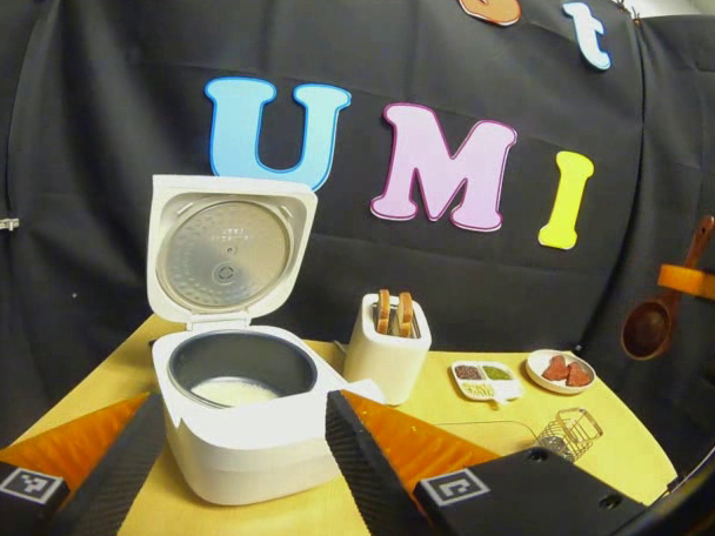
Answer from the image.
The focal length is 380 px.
Question: Between the point at (285, 26) and the point at (446, 334), how much farther out is the latter, in mm?
Answer: 316

Question: Taking depth into account, what's the distance between the point at (386, 14) and the point at (109, 61), in mm?
Answer: 694

Question: Find the distance between the point at (446, 334) and the point at (474, 48). (in mm)
Answer: 837

Question: What's the distance between the point at (441, 153) and the point at (160, 247), in mm?
Answer: 682

Question: How far does the point at (474, 48) lie from the point of view of this shot, in mm?
Answer: 780

Question: From the camera, how far is the point at (109, 61), in mm?
Answer: 612

Question: Need the closer of the point at (386, 14) and the point at (160, 247) to the camera.
Answer: point at (160, 247)

Question: Is the point at (441, 153) less than 2000mm away from where the picture was taken? (yes/no)
Answer: yes

